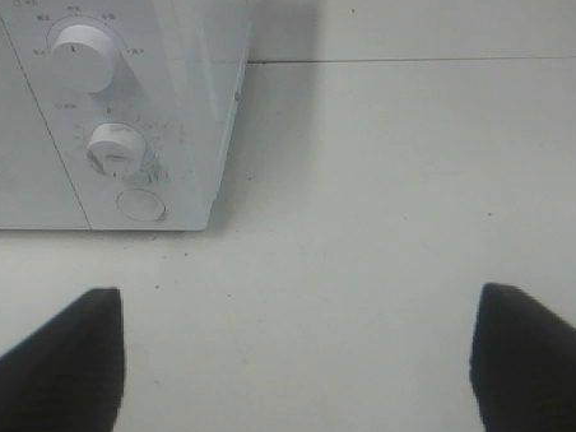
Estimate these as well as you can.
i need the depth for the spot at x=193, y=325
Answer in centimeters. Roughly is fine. 46 centimeters
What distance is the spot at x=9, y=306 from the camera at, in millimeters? 485 millimeters
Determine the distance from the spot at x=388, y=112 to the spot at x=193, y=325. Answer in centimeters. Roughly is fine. 28 centimeters
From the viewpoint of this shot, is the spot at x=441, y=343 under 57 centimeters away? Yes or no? Yes
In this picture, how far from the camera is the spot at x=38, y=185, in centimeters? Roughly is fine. 47 centimeters
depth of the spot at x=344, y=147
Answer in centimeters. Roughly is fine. 57 centimeters
